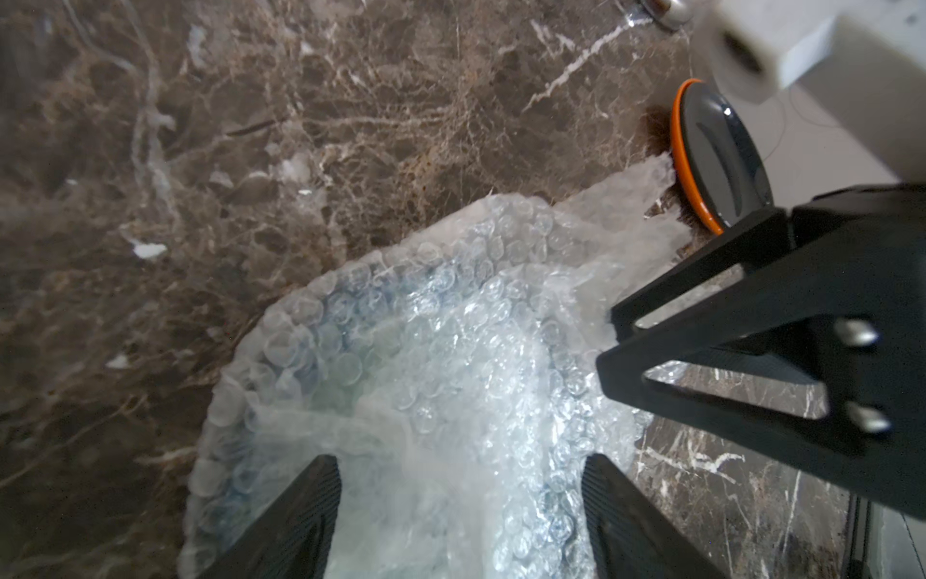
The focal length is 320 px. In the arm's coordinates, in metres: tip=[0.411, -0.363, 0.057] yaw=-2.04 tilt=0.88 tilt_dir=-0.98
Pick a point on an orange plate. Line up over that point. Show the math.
Orange plate: at (683, 167)
Going straight down, the gripper lands at: (412, 452)
Error right in the picture ≈ 0.217 m
Error up in the picture ≈ 0.182 m
Picture right, in the arm's axes = (cos(yaw), sin(yaw)) = (cos(-2.04), sin(-2.04)) = (-0.452, -0.892)
Picture up, in the arm's axes = (-sin(yaw), cos(yaw)) = (0.892, -0.452)
Move = error right × picture right + error up × picture up = 0.217 × (-0.452, -0.892) + 0.182 × (0.892, -0.452) = (0.064, -0.276) m
Goal = tip + move = (0.411, -0.363) + (0.064, -0.276) = (0.475, -0.639) m
Distance to move = √(0.064² + (-0.276)²) = 0.283 m
Lined up before moving (within 0.02 m)? 0.283 ≥ 0.02, so no
